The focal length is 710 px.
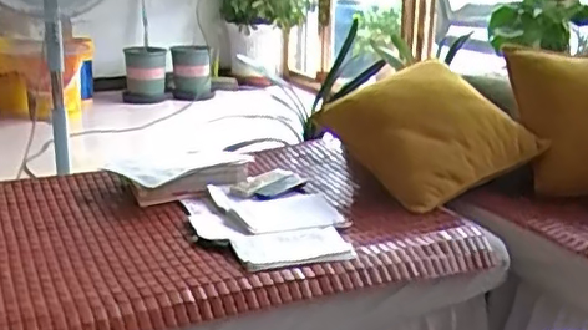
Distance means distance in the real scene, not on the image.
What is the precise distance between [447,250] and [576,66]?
2.093 ft

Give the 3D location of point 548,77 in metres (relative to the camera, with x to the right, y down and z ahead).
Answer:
(0.577, -0.198, 1.601)

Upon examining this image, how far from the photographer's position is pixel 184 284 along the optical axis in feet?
3.520

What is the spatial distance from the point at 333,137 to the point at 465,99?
0.580 meters

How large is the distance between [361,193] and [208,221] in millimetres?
317

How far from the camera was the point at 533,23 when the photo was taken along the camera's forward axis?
2.374m

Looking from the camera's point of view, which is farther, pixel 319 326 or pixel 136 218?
pixel 136 218

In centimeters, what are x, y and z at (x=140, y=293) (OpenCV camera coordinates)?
(-22.8, 19.0, 104.8)

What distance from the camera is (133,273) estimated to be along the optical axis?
1.154m

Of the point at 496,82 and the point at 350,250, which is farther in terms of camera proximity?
the point at 496,82

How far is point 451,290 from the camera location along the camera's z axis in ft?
4.120

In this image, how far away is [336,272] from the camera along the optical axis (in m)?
1.157

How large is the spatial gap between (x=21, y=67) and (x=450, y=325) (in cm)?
211.9

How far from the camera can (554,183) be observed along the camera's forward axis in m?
1.554

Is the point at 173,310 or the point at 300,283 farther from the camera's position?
the point at 300,283

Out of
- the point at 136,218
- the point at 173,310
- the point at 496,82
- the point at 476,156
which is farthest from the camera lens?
the point at 496,82

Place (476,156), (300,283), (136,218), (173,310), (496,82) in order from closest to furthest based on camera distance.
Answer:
1. (173,310)
2. (300,283)
3. (136,218)
4. (476,156)
5. (496,82)

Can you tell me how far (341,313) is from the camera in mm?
1136

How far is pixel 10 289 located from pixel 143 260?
0.714ft

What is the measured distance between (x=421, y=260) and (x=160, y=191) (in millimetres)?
535

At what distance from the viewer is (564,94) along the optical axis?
1.586 metres

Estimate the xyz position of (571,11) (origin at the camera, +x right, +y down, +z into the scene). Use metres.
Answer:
(0.931, -0.515, 2.375)

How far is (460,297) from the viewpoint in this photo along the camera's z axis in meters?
1.265
